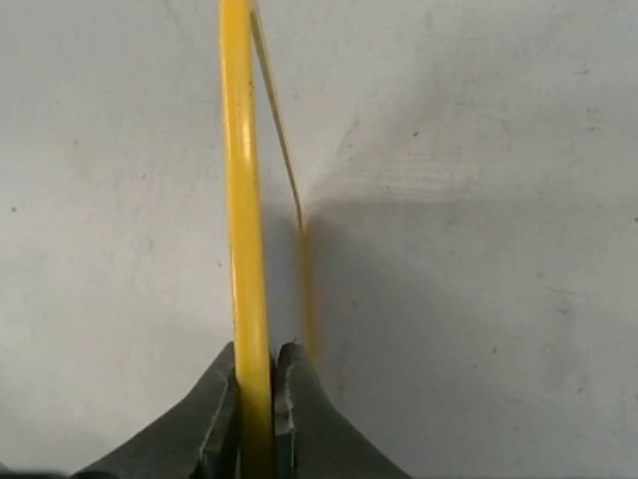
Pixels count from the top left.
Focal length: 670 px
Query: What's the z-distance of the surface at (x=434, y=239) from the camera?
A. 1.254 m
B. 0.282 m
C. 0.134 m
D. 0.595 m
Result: B. 0.282 m
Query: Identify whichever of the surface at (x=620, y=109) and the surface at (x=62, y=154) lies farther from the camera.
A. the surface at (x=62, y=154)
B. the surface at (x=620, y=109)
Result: A. the surface at (x=62, y=154)
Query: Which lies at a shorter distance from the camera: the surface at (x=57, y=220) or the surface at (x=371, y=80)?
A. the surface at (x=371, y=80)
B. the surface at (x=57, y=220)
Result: A. the surface at (x=371, y=80)
